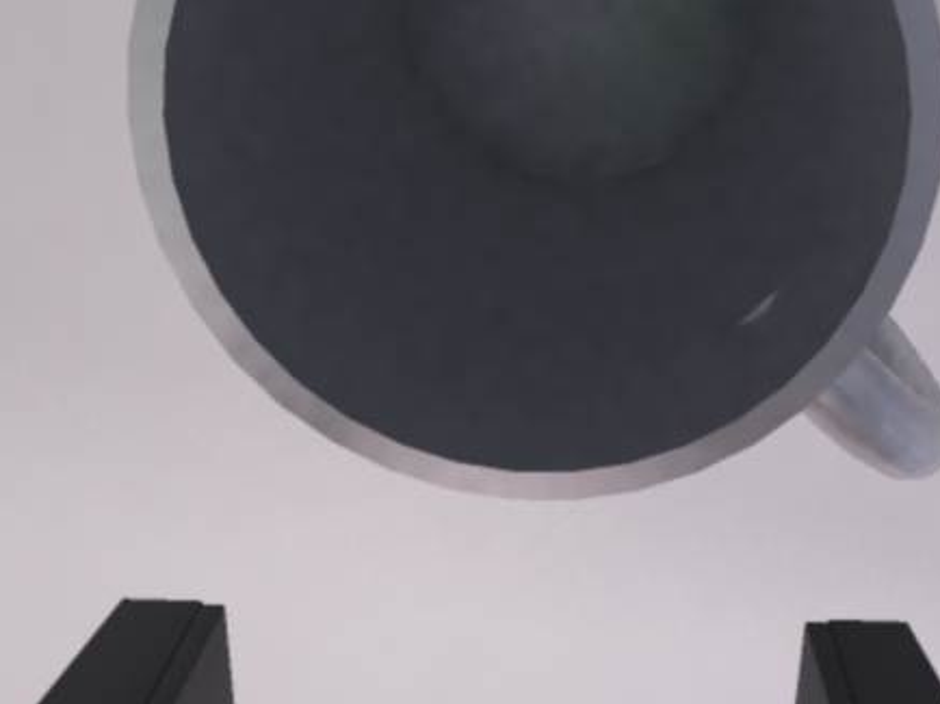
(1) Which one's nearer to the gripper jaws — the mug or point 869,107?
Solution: point 869,107
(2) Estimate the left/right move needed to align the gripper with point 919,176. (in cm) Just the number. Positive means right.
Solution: +3.4
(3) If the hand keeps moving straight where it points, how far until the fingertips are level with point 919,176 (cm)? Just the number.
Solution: 0.7
